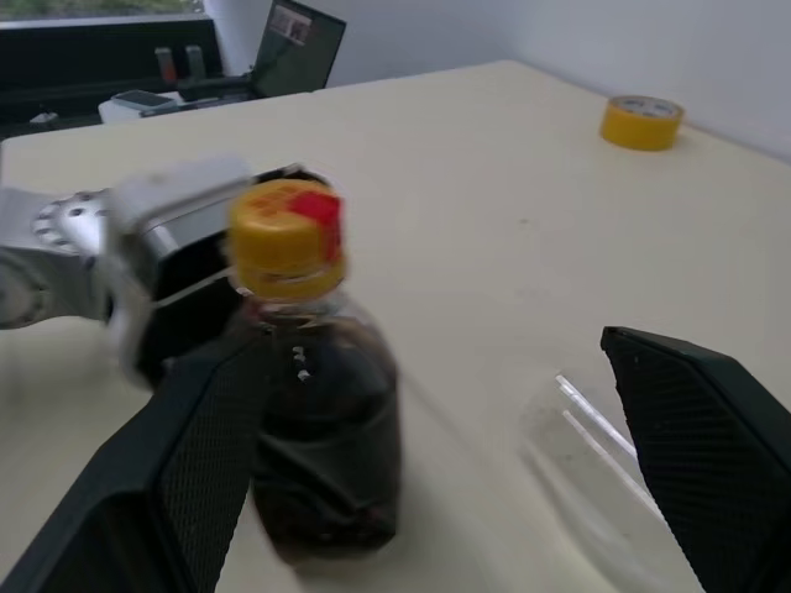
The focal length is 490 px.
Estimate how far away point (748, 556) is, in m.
0.063
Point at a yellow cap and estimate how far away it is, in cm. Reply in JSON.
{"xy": [284, 234], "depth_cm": 11.3}
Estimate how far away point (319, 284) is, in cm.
12.5
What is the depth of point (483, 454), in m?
0.264
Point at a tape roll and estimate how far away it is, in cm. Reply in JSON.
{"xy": [638, 122], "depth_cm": 57.8}
